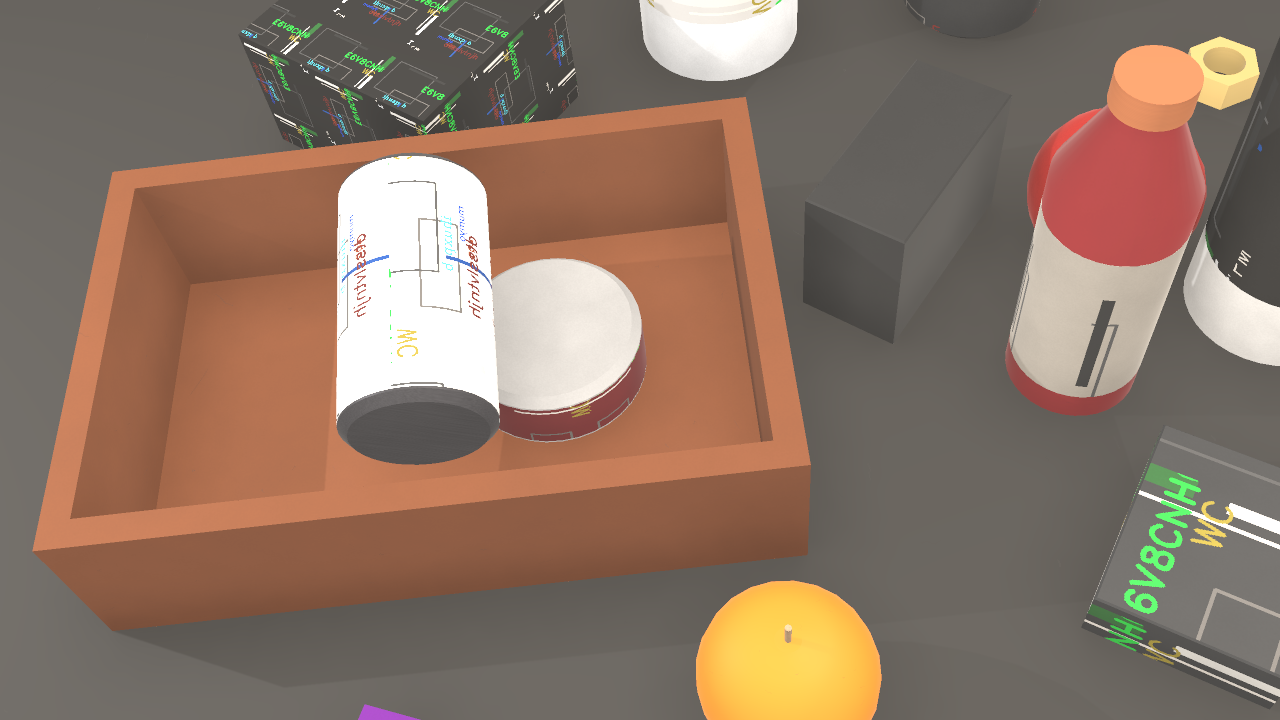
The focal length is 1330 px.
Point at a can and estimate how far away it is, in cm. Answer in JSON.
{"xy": [564, 349], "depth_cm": 58.9}
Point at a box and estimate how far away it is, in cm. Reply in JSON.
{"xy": [409, 66], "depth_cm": 64.8}
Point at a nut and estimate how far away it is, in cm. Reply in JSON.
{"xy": [1228, 64], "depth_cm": 69.7}
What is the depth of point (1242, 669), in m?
0.496
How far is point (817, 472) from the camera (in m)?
0.586
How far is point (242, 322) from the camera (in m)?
0.659
